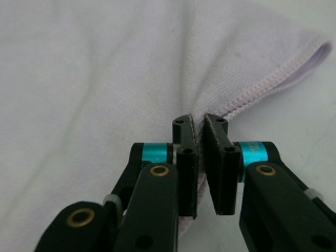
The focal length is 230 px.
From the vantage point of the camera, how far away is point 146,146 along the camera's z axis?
0.293 feet

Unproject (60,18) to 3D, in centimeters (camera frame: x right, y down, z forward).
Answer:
(-10.5, -10.5, 22.4)

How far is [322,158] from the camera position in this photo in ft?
0.384

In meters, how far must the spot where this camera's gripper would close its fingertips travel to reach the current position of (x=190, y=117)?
0.014

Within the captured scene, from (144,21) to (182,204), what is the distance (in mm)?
164

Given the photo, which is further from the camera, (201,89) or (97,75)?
(97,75)

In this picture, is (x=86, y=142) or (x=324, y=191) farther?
(x=86, y=142)

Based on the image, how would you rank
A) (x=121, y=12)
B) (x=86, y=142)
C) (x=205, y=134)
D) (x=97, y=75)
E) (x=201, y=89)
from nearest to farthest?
1. (x=205, y=134)
2. (x=201, y=89)
3. (x=86, y=142)
4. (x=97, y=75)
5. (x=121, y=12)

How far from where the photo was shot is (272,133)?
129 mm

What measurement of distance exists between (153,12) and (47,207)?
0.170 meters

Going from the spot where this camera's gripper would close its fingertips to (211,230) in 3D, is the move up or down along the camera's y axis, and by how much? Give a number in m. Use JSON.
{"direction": "down", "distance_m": 0.047}

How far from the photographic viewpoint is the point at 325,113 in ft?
0.415

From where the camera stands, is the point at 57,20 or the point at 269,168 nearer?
the point at 269,168

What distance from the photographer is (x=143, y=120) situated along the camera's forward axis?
0.152 m

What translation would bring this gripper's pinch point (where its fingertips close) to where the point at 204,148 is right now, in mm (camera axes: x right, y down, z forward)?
(5, 4, -6)

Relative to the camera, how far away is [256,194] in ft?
0.206

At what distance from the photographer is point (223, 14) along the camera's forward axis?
0.537 feet

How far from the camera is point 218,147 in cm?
8.1

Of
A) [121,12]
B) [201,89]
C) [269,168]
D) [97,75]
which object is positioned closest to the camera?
[269,168]

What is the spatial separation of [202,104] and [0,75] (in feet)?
0.622

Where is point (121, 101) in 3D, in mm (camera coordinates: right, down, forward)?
(-33, -18, 163)

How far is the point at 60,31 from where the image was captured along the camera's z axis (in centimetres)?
21.5

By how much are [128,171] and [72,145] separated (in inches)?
3.58

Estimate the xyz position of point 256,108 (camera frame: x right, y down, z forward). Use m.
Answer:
(0.049, -0.010, 0.125)

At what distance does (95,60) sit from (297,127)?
15.6 centimetres

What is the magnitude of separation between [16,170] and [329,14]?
24.2 centimetres

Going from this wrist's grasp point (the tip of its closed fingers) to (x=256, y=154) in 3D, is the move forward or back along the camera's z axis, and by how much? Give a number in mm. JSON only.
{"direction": "back", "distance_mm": 31}
